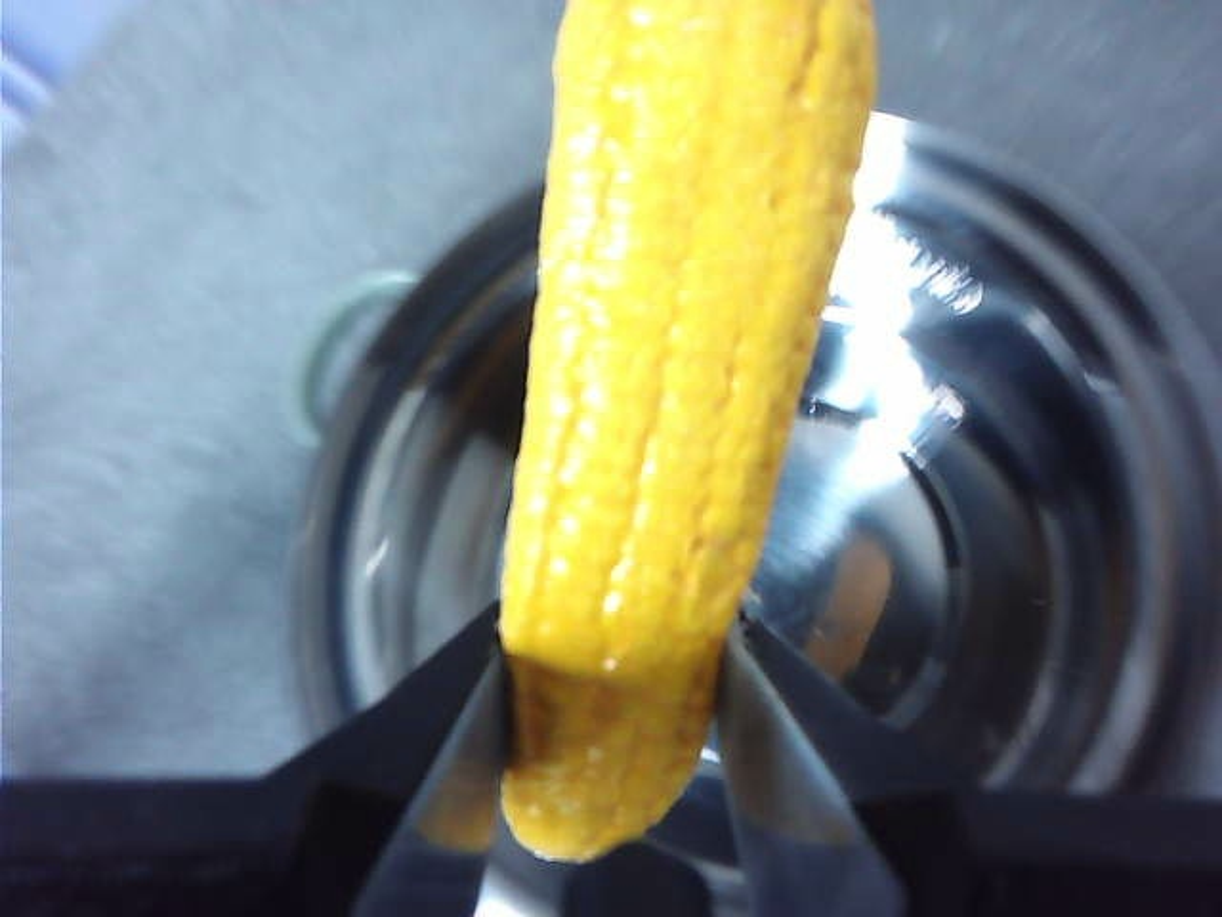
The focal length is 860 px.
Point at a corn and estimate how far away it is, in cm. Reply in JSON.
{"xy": [678, 383], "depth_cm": 9.6}
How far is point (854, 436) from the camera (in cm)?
29.9
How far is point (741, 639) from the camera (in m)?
0.115
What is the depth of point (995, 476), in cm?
26.1
